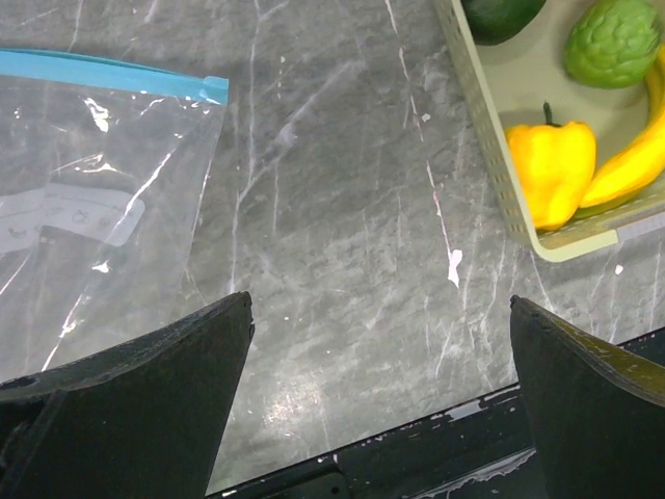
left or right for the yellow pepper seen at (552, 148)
Right
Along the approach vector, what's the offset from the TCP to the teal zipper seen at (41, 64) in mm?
170 mm
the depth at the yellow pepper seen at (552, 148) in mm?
339 mm
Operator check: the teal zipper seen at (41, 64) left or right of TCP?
Left
